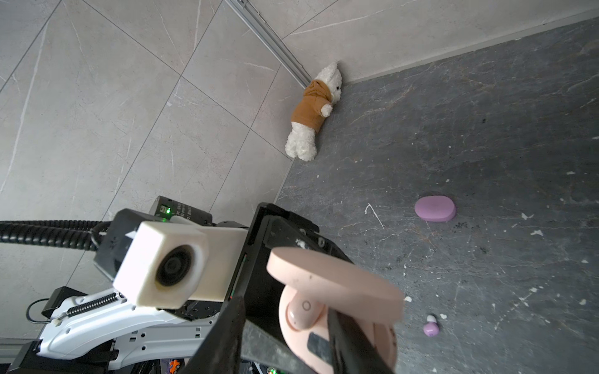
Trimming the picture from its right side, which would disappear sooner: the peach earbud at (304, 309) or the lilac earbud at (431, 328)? The lilac earbud.
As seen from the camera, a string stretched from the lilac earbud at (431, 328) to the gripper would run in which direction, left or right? Left.
